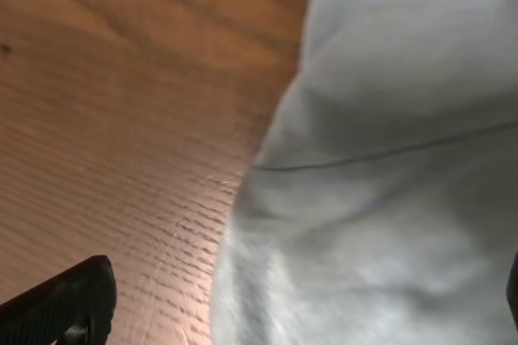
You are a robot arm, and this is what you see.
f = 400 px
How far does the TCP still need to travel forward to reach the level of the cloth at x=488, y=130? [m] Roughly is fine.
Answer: 0.04
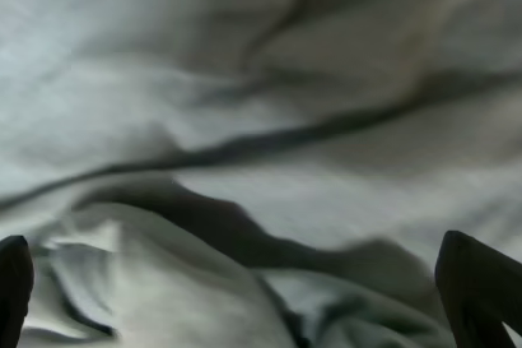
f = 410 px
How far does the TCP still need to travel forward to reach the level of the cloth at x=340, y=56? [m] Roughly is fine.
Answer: 0.10
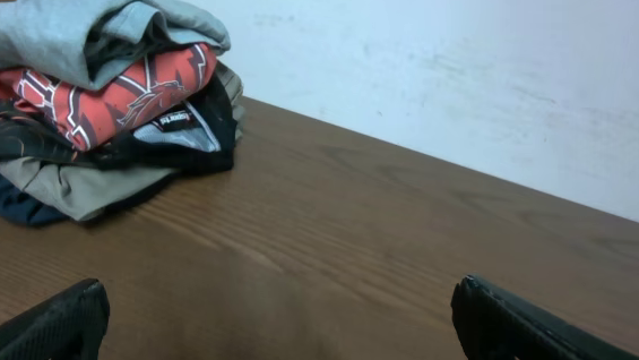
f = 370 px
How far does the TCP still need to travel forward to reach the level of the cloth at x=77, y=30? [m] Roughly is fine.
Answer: 0.20
